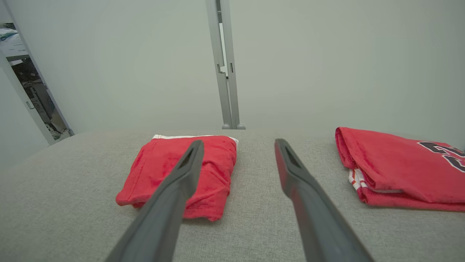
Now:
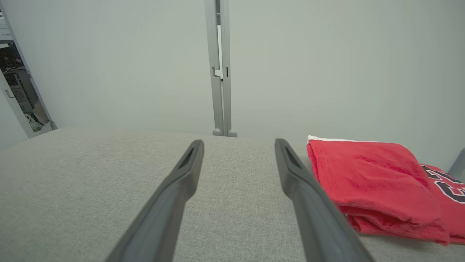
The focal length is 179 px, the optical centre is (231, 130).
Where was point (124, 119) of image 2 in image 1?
[137, 122]
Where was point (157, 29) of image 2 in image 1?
[161, 32]
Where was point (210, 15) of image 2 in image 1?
[212, 13]
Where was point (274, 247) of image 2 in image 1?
[286, 221]
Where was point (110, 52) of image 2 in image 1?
[119, 59]
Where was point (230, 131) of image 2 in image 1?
[239, 125]
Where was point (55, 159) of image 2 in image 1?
[79, 160]
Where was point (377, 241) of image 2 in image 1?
[385, 212]
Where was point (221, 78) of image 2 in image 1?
[227, 76]
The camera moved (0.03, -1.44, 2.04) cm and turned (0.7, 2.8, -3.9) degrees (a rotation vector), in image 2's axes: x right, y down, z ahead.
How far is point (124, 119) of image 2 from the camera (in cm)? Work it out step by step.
Same point in image 1: (137, 122)
Lens distortion: small
Corrected for the turn = (137, 122) rotated by (-0.7, -2.8, 3.9) degrees = (126, 117)
Shift in x = 126 - 124 = 2 px, too small to triangulate
Depth ≈ 90.4 cm
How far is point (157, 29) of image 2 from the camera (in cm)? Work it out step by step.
Same point in image 1: (161, 32)
Lens distortion: small
Corrected for the turn = (161, 32) rotated by (-0.7, -2.8, 3.9) degrees = (158, 28)
Shift in x = 158 - 157 = 1 px, too small to triangulate
Depth ≈ 67.3 cm
